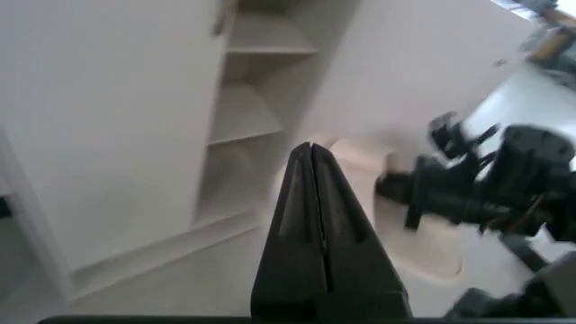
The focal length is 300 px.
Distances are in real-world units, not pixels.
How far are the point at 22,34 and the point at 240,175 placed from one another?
695 mm

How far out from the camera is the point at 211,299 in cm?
82.7

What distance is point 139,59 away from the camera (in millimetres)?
374

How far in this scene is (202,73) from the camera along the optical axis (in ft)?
1.453

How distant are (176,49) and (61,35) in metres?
0.127

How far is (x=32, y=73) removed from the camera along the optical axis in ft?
1.043

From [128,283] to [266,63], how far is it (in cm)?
71.0

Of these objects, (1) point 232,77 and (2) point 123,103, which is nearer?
(2) point 123,103

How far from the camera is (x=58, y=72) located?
13.03 inches

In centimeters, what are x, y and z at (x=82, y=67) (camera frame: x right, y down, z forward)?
(-24.1, -11.7, 34.1)

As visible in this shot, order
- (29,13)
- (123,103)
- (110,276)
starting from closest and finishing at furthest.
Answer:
(29,13), (123,103), (110,276)

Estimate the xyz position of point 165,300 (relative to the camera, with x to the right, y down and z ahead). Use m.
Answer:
(-0.329, 0.359, 0.786)

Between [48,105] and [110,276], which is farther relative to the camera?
[110,276]

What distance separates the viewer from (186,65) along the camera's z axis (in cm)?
42.0

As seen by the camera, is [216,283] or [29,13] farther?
[216,283]

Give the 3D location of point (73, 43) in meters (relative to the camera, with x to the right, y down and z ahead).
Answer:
(-0.237, -0.136, 0.321)

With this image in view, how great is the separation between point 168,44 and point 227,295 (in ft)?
2.321

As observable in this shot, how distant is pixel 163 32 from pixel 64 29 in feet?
0.341

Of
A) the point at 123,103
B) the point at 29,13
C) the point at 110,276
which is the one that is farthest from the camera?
the point at 110,276

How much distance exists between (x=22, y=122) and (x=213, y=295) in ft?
2.143

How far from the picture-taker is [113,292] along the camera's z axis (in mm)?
750

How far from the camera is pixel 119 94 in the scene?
1.270 feet

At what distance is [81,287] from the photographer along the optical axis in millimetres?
720
